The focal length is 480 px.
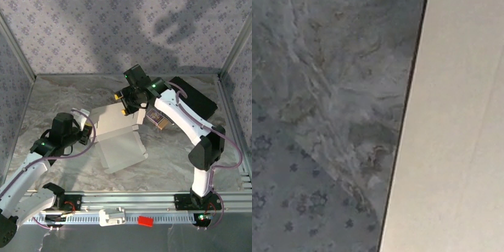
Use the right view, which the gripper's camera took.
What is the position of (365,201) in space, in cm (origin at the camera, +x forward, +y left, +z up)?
(65.6, 1.5, -10.2)

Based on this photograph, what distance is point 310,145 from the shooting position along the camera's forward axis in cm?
65.9

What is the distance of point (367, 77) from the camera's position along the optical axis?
1.583 ft

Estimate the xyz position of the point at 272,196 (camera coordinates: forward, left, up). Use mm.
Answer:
(690, 146, -98)

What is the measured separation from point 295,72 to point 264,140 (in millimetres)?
187

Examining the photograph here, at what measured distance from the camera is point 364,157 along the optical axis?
584mm

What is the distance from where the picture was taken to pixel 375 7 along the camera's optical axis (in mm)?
412

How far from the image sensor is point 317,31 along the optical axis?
49.0 cm

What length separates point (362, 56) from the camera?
46.7cm

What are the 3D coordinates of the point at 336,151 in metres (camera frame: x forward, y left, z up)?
(0.622, 0.052, -0.032)

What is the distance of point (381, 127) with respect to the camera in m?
0.52

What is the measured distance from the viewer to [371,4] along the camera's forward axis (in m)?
0.41

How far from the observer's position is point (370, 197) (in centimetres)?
64.1
